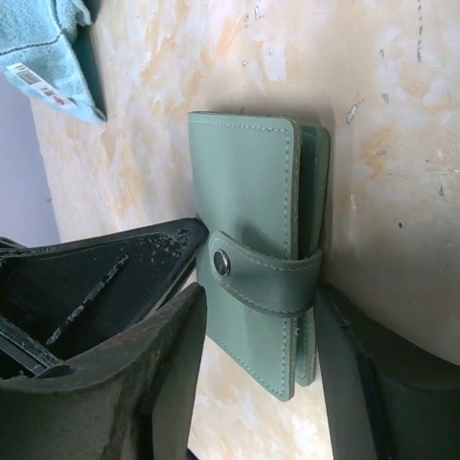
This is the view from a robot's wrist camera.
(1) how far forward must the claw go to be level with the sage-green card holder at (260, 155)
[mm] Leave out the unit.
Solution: 29
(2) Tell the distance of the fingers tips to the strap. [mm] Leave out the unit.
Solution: 10
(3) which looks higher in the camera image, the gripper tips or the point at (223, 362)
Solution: the gripper tips
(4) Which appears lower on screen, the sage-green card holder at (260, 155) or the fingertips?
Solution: the fingertips
